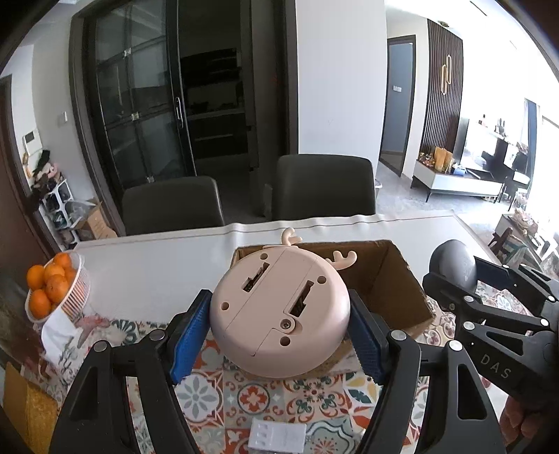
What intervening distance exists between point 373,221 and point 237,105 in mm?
2978

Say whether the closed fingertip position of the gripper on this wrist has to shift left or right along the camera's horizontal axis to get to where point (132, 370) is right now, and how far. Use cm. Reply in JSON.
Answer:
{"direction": "left", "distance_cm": 5.4}

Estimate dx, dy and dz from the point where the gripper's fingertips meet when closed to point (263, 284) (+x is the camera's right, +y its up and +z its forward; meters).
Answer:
(-0.006, 0.013, -0.030)

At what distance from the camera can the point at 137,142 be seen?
1197mm

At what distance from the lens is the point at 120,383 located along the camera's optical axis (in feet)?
0.170

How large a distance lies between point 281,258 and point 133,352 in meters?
0.083

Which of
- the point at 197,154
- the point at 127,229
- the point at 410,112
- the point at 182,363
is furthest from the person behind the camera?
the point at 197,154

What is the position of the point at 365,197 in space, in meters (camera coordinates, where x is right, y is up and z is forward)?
(0.332, 0.149, 0.747)

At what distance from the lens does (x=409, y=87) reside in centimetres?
249.8

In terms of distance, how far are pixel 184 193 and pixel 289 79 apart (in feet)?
3.075

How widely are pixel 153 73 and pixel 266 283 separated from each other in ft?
5.155

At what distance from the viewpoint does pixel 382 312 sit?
1.041 ft

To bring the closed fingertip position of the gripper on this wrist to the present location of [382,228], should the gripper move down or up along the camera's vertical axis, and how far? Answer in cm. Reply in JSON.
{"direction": "up", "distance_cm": 6.0}

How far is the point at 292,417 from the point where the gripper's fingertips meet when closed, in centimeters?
25.2

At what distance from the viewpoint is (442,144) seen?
201.7cm

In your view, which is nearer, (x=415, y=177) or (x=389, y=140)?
(x=415, y=177)

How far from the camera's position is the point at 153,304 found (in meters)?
0.391

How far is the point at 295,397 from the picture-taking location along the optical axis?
25.9 cm

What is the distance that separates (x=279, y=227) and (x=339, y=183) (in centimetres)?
31.5

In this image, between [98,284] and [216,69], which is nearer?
[98,284]

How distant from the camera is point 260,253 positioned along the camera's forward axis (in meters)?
0.114

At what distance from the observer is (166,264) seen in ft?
1.589

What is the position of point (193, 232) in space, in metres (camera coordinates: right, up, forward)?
(-0.240, 0.016, 0.581)

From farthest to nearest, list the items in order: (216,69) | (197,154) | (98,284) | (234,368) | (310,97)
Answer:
(197,154), (216,69), (310,97), (98,284), (234,368)

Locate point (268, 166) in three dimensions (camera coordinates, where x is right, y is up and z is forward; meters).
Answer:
(-0.065, 0.546, 1.578)

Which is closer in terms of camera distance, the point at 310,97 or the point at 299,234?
the point at 299,234

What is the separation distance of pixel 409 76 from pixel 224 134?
3.315 m
